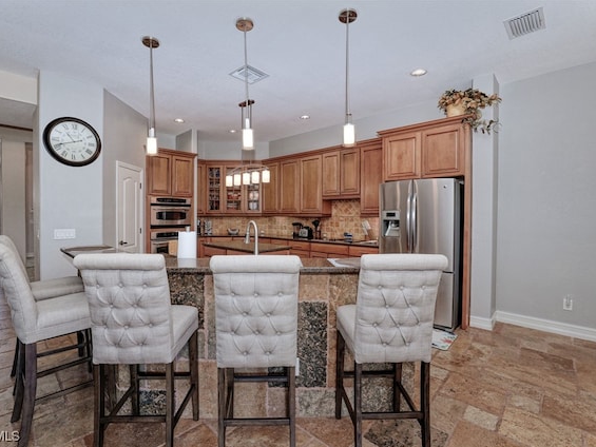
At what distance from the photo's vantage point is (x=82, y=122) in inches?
135

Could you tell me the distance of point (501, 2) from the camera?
2.32 m

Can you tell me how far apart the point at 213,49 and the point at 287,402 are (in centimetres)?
299

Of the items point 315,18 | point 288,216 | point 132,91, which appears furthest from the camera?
point 288,216

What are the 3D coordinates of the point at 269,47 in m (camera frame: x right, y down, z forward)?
(-0.27, -1.62, 2.85)

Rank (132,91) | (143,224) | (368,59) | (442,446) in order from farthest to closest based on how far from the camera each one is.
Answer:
(143,224) → (132,91) → (368,59) → (442,446)

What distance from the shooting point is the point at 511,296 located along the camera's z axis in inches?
149

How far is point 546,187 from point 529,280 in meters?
1.07

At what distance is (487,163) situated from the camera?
350 cm

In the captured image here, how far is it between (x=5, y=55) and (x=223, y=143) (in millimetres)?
3795

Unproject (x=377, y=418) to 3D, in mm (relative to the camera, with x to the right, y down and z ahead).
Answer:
(406, 1010, 1626)

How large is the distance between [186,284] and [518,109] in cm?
404

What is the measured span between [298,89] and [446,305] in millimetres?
3075

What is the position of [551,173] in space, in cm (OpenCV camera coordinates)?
(275, -55, 351)

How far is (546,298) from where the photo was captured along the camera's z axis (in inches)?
140

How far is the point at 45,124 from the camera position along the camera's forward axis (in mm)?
3229

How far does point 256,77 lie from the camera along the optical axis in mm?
3436

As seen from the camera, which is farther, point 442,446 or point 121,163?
point 121,163

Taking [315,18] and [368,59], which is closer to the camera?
[315,18]

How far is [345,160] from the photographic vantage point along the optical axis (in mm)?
5017

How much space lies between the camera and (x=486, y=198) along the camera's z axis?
138 inches

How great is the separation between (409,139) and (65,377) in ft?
13.9

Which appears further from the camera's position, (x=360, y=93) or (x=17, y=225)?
(x=17, y=225)
